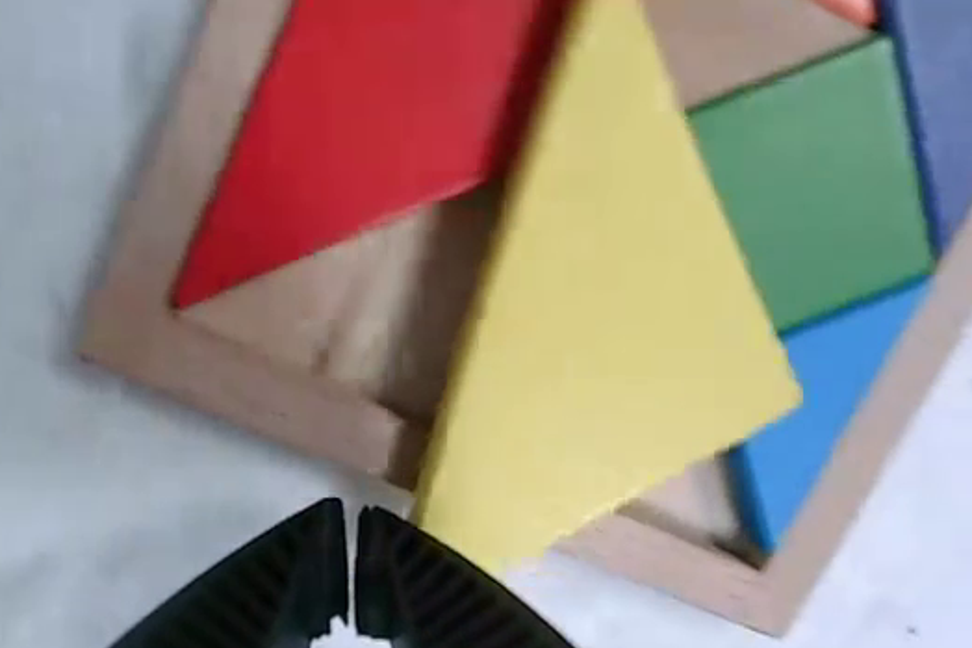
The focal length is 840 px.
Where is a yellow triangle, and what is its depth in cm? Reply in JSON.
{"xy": [611, 311], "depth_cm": 15.0}
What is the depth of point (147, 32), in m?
0.142
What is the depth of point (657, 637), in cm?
17.1
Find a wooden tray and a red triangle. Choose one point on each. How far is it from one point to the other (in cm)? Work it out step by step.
Wooden tray: at (221, 374), depth ~ 15.2 cm
Red triangle: at (353, 121), depth ~ 14.6 cm
Offset in the image plane ~ 4.9 cm
Depth offset = 15.2 - 14.6 = 0.6 cm
Distance = sqrt(offset in the image plane**2 + depth offset**2) = sqrt(4.9**2 + 0.6**2) = 4.9 cm
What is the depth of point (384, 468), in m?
0.156
